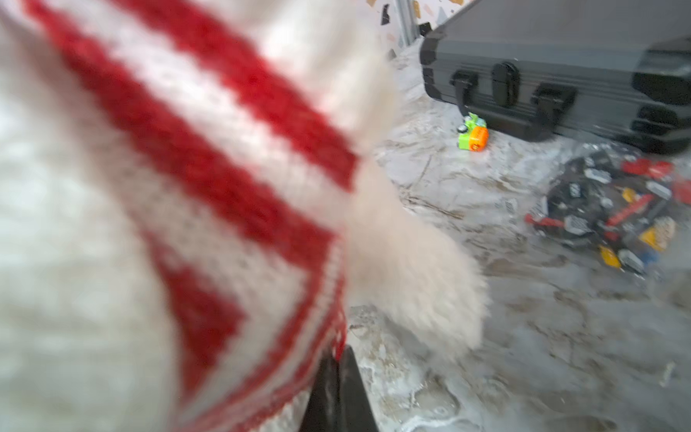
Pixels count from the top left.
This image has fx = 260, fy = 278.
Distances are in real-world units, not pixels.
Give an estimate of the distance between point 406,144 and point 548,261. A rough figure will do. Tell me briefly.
The distance is about 0.26 m.
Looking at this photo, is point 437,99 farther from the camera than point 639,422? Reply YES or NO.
YES
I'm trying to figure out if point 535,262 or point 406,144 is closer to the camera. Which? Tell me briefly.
Point 535,262 sits closer.
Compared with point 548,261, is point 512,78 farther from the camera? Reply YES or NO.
YES
